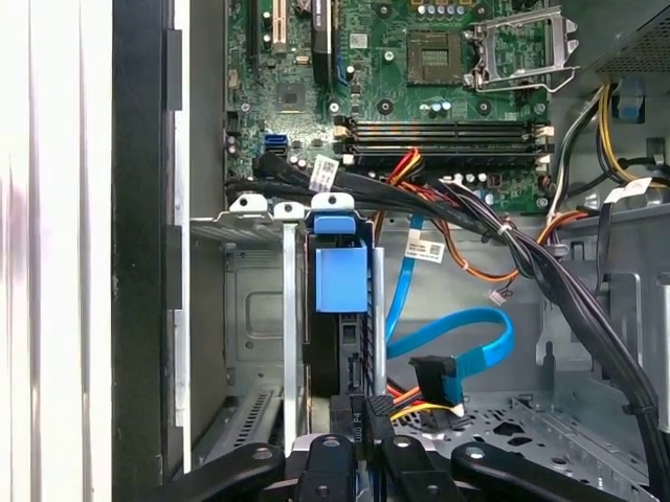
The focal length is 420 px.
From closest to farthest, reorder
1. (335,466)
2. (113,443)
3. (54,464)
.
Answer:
1. (335,466)
2. (113,443)
3. (54,464)

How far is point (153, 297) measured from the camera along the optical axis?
0.15 m

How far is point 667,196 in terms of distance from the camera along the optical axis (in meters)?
0.28

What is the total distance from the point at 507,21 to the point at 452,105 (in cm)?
7.4

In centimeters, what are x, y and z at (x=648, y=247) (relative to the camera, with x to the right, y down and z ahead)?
(16.7, -0.4, 21.8)

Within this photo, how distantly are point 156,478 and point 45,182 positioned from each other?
0.28m

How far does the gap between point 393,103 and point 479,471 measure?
27.1cm

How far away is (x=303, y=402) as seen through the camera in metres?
0.17

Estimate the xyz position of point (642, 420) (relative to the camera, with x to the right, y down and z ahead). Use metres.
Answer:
(0.146, 0.078, 0.193)

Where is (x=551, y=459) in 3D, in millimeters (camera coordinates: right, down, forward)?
(124, 116, 233)

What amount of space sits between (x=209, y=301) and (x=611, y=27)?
12.16 inches

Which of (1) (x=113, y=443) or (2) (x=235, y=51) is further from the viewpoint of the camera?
(2) (x=235, y=51)

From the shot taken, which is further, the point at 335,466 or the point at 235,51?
the point at 235,51

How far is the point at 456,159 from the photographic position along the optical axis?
11.45 inches

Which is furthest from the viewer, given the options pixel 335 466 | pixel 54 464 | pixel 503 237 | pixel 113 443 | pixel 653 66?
pixel 54 464

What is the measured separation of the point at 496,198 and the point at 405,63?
4.87 inches

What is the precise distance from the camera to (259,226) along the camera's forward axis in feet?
0.69

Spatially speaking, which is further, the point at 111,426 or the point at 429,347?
the point at 429,347

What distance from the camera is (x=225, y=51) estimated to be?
0.31 metres

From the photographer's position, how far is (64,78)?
326 millimetres

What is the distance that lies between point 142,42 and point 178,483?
0.15 meters

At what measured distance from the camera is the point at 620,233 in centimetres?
23.7

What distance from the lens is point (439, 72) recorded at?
31.4cm
